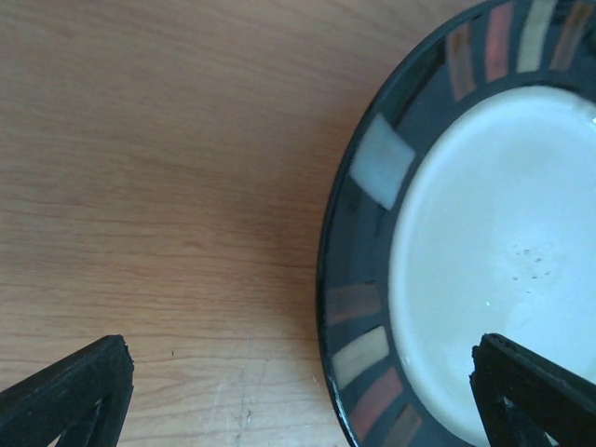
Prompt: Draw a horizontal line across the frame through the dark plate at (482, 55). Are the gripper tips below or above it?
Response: below

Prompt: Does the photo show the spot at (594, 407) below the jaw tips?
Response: yes

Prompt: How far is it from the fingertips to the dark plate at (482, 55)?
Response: 12.4 cm

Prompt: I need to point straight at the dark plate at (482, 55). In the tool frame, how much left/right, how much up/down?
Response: right 6.7 cm, up 7.2 cm

